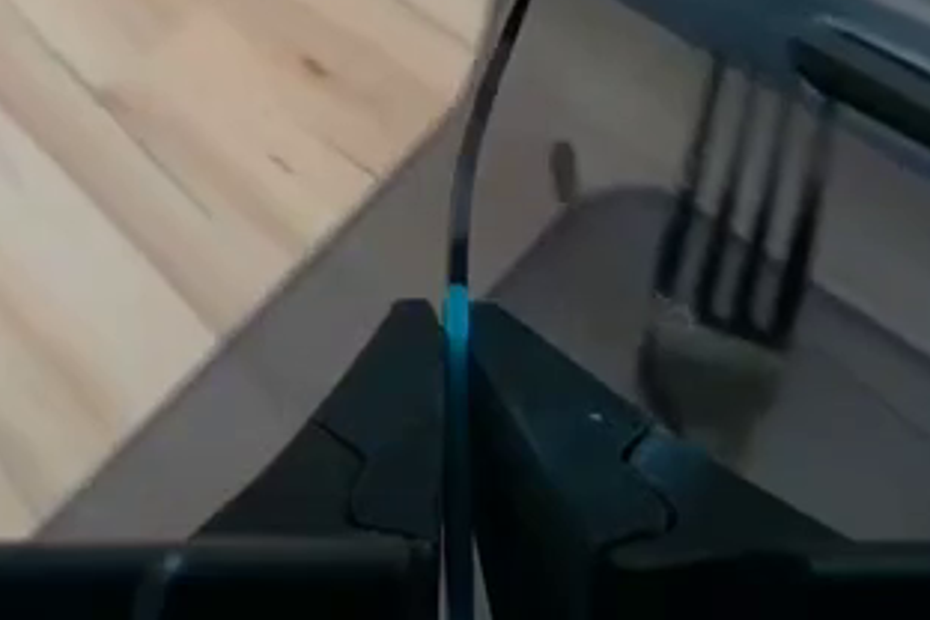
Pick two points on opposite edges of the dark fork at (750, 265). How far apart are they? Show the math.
Actual size ≈ 3.0 cm
Opposite edges: (660, 239), (806, 282)
Apparent size = sqrt((806 - 660)^2 + (282 - 239)^2) = 152 px
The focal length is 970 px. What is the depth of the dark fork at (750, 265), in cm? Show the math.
Distance = focal length * actual size / apparent size = 970 * 3.0 / 152 = 19.1 cm
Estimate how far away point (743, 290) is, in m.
0.200
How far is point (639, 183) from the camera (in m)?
0.218
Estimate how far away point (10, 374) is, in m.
0.233
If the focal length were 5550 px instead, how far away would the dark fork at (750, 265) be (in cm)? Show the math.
Distance = focal length * actual size / apparent size = 5550 * 3.0 / 152 = 109.5 cm
